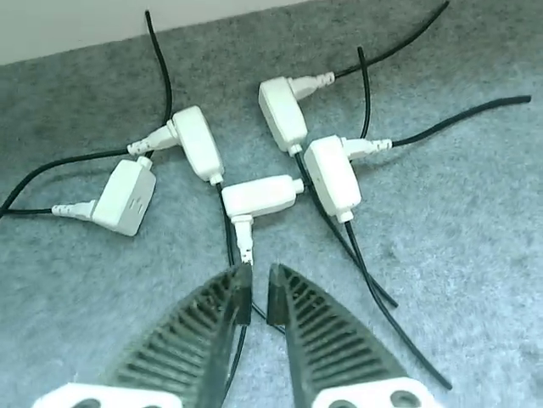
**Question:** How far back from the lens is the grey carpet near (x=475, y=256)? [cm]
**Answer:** 27.4 centimetres or so.

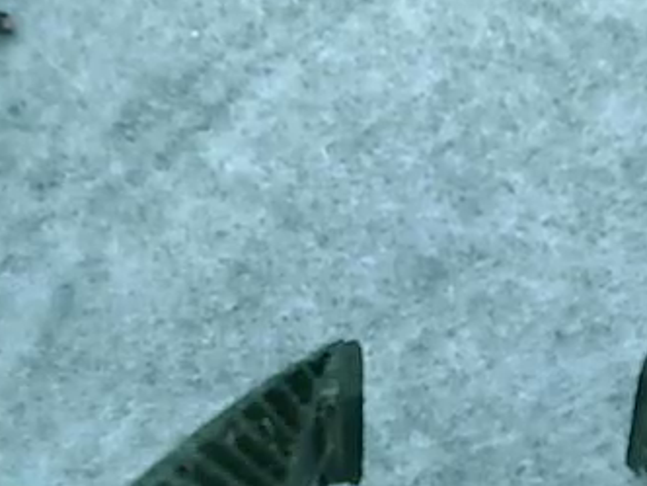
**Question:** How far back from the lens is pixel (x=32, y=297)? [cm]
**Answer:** 15.2 centimetres or so.

